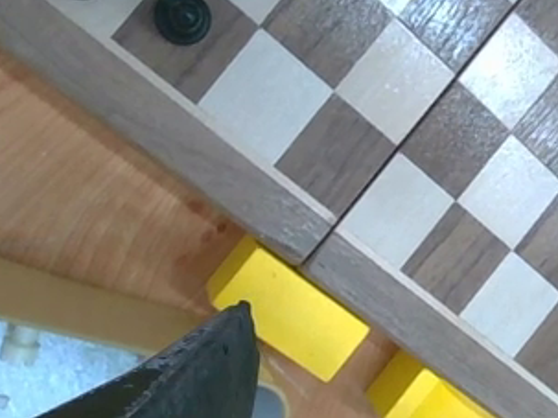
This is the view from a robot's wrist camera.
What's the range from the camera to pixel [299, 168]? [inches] 10.2 inches
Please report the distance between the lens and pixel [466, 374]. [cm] 28.5 centimeters
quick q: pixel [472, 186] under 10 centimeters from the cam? no
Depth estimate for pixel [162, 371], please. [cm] 11.1 centimeters
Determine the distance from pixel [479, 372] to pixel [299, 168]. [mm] 103 millimeters
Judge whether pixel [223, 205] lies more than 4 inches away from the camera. yes
